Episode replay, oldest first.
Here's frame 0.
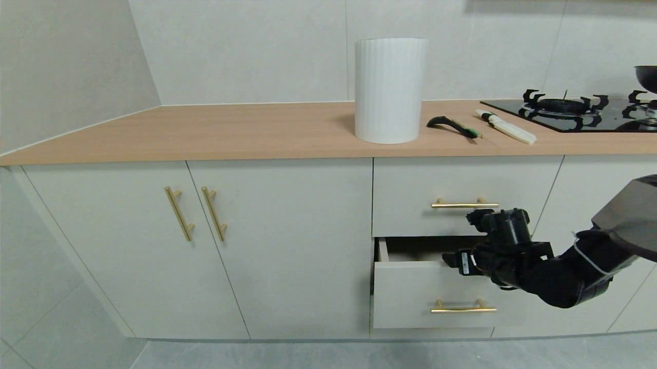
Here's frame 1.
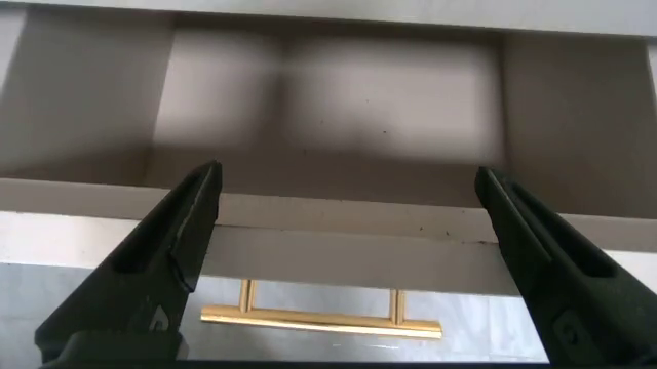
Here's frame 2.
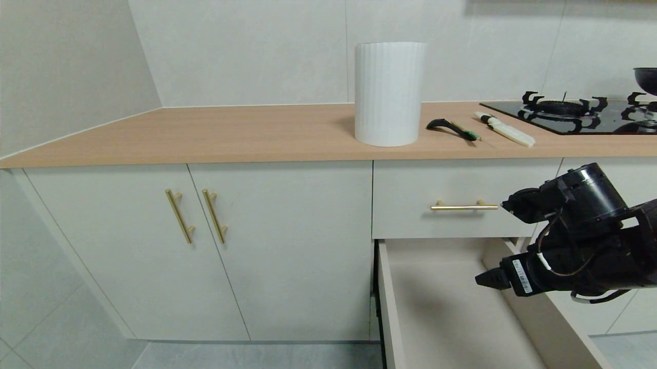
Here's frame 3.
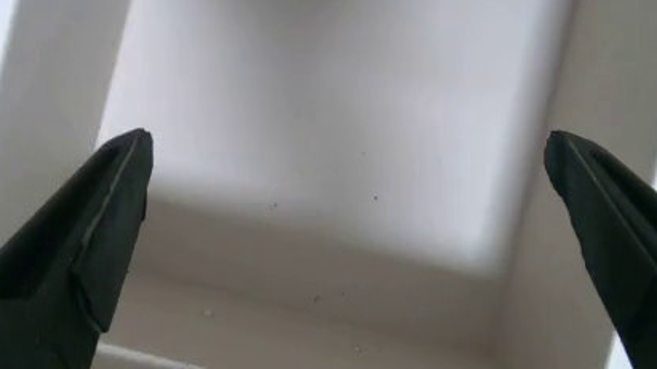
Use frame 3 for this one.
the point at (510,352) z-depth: 34 centimeters
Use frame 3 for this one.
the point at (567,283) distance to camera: 29 centimeters
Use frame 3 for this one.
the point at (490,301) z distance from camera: 38 centimeters
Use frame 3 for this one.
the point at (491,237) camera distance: 37 centimeters
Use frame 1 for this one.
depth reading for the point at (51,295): 60 centimeters
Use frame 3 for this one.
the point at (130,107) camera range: 35 centimeters
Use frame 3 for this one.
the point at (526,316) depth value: 33 centimeters
